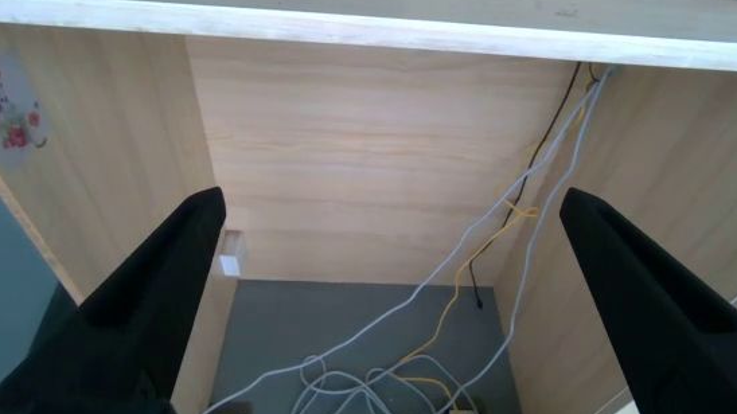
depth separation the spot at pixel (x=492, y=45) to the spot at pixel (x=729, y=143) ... 279 millimetres.
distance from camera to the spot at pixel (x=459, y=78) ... 836 millimetres.
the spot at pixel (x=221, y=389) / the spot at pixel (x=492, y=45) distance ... 1006 millimetres.
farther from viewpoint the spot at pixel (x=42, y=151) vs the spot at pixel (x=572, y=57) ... The spot at pixel (x=42, y=151).
